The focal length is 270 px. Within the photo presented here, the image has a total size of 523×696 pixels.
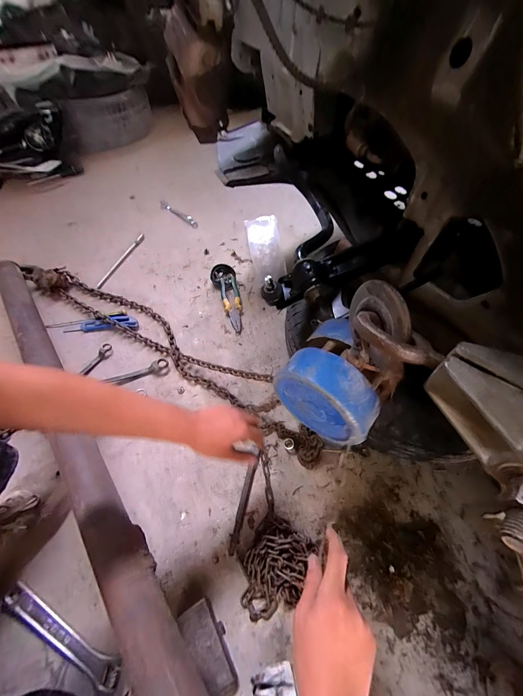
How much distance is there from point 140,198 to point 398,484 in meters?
1.379

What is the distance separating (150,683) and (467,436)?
1.405 ft

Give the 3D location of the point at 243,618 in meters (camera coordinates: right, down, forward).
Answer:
(-0.031, 0.460, 0.465)

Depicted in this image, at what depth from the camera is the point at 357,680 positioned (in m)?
0.253

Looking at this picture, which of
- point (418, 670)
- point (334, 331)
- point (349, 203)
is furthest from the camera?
point (349, 203)

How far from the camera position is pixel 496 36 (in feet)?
0.973

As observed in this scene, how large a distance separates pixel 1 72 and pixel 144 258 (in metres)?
0.989

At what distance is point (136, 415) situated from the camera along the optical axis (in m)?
0.350

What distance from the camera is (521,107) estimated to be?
0.298 metres

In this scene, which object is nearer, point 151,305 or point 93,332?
point 93,332

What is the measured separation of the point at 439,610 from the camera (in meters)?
0.480

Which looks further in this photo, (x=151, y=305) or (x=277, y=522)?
(x=151, y=305)

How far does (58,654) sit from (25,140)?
1643 mm

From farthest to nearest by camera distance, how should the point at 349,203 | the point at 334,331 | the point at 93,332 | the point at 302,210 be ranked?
the point at 302,210 → the point at 93,332 → the point at 349,203 → the point at 334,331

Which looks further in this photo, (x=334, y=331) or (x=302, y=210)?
(x=302, y=210)

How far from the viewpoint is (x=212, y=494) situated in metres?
0.567

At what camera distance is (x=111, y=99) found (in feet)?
4.044

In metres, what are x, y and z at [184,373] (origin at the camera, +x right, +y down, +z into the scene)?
(-0.199, 0.065, 0.711)

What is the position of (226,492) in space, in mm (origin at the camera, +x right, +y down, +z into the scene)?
(-72, 299, 569)

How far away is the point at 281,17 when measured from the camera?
0.564 meters

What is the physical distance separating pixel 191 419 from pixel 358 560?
16.67 inches

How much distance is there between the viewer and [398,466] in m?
0.602

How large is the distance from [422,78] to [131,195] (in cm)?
119.3
